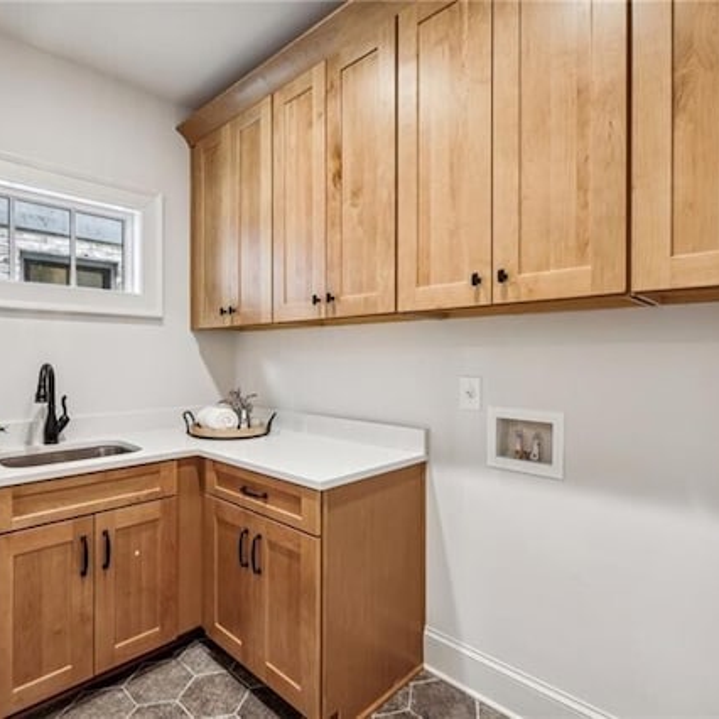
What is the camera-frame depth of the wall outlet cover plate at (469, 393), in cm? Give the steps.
Edge pixels: (470, 377), (470, 409)
Real span parallel to the image plane ≈ 12.0 cm
Span in the image = 409 − 377 = 32 px
Focal length ≈ 480 px
Depth = focal length × real span ÷ span in the image = 480 × 12.0 ÷ 32 = 180.0 cm
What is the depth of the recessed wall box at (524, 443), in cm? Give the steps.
Edge pixels: (487, 443), (563, 443)
Real span parallel to the image plane ≈ 25.9 cm
Span in the image = 563 − 487 = 76 px
Depth = focal length × real span ÷ span in the image = 480 × 25.9 ÷ 76 = 163.6 cm
